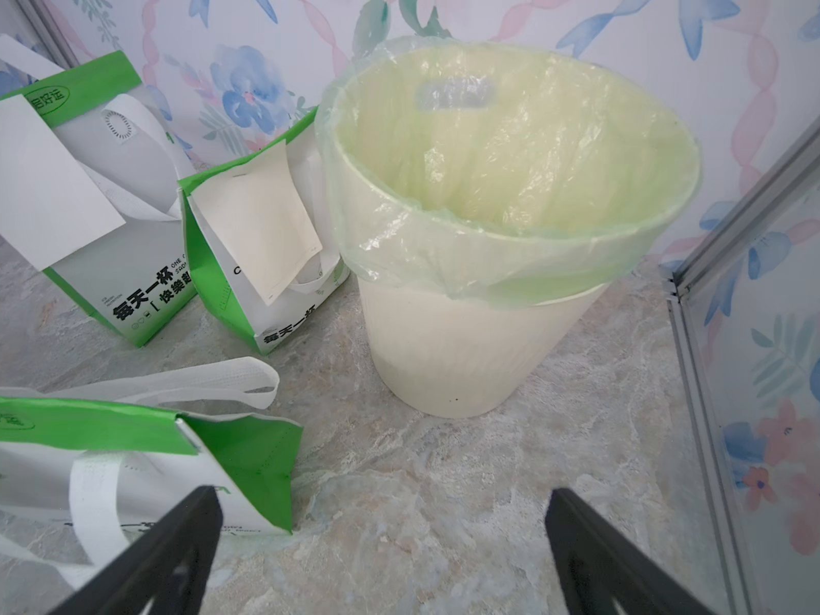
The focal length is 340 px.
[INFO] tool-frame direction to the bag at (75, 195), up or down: up
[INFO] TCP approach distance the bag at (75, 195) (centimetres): 30
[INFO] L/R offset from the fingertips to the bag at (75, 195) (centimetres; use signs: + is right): -33
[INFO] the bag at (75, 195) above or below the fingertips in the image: above
